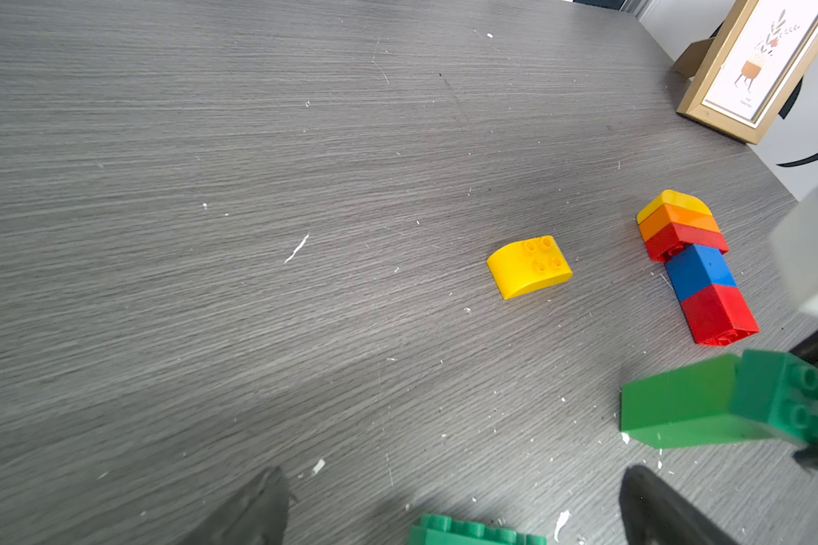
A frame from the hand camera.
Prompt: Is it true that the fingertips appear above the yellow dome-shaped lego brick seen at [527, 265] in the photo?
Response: Nope.

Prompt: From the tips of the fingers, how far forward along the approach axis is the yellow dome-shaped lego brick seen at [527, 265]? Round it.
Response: Something like 0.16m.

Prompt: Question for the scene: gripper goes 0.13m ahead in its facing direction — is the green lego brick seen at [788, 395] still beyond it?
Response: nope

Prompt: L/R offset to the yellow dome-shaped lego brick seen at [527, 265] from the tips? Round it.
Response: For the yellow dome-shaped lego brick seen at [527, 265]: 0.06m to the right.

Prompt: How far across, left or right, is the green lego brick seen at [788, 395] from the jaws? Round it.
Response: Maybe 0.15m to the right.

